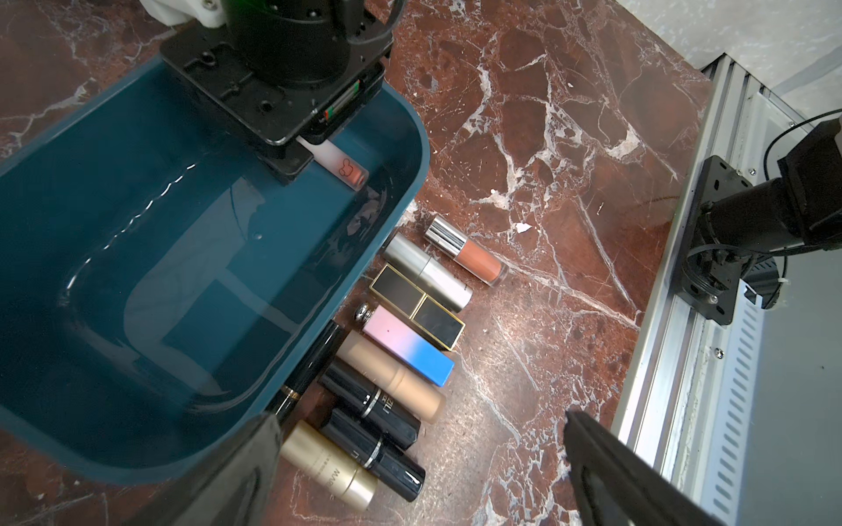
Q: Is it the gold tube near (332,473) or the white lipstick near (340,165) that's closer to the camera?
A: The gold tube
